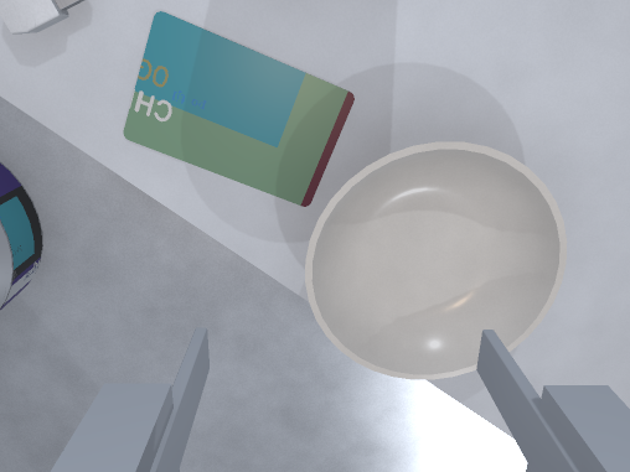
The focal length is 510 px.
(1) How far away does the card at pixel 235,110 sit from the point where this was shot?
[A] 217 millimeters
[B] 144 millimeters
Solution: [A]
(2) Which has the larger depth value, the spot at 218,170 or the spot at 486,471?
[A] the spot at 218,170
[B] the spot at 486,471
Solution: [B]
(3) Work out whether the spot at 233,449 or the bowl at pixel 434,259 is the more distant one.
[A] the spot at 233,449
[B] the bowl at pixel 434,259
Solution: [A]
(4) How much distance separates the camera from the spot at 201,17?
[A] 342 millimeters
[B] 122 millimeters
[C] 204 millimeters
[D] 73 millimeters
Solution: [C]
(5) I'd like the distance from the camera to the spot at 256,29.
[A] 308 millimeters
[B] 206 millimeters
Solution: [B]
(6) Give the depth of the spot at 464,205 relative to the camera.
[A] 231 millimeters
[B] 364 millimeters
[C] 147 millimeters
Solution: [A]
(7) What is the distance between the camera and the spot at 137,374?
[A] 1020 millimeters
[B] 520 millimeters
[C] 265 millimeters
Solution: [C]
